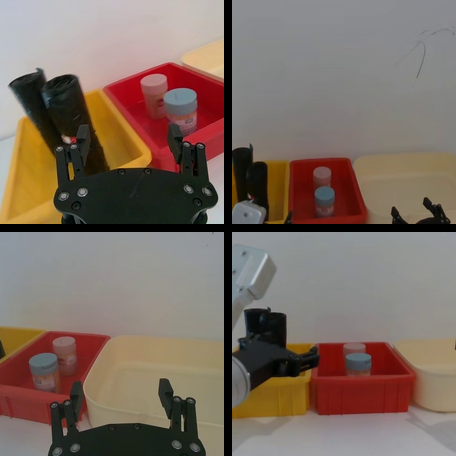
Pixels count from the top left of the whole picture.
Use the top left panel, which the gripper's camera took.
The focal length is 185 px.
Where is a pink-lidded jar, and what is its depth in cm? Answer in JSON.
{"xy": [154, 93], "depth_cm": 37.9}
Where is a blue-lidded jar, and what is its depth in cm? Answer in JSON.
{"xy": [181, 110], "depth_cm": 30.6}
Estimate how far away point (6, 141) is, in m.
0.464
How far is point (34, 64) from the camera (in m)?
0.407
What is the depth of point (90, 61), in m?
0.449
